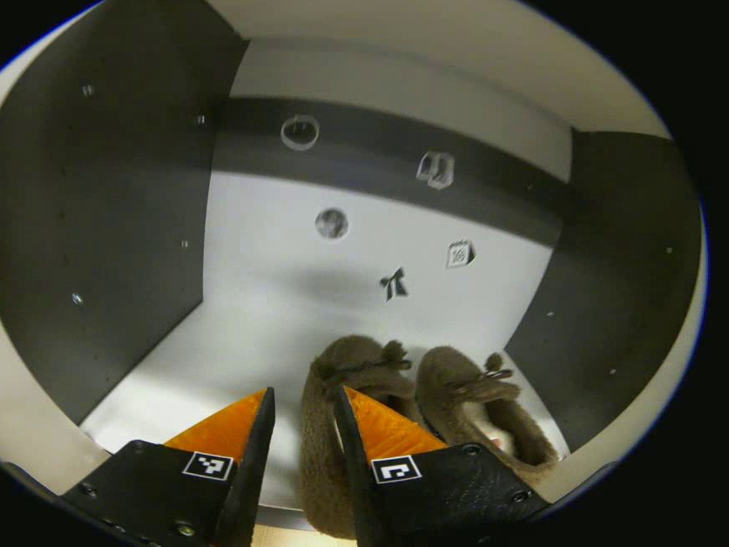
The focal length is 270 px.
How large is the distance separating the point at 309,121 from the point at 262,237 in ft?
0.520

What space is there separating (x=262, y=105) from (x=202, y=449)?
1.066 ft

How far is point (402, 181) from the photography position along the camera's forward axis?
0.275 m

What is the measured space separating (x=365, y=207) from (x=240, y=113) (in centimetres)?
18.8

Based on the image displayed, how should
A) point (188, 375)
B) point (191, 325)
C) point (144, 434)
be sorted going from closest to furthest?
point (144, 434) < point (188, 375) < point (191, 325)

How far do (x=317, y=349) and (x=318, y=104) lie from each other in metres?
0.315

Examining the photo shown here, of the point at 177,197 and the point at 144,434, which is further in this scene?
the point at 177,197

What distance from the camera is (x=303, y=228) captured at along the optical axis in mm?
290

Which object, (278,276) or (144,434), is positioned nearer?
(144,434)

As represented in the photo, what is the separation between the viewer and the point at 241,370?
22.8 centimetres

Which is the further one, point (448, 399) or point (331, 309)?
point (331, 309)

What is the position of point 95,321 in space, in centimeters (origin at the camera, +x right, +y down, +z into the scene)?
(-19.5, 4.1, 11.9)

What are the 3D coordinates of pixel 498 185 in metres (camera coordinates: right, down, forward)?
(0.167, -0.119, 0.283)

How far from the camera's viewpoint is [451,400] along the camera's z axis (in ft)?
0.582

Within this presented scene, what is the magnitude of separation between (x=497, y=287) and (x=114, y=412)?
45.8cm

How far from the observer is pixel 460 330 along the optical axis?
1.226 feet

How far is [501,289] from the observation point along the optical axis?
1.143 ft

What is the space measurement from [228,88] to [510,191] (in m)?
0.365

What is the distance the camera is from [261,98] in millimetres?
217

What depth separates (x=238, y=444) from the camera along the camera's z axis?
0.070m

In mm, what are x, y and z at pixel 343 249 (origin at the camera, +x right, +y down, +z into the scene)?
(-24, -30, 304)

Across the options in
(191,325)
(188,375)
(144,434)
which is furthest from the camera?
(191,325)

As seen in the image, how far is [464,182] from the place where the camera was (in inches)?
11.01
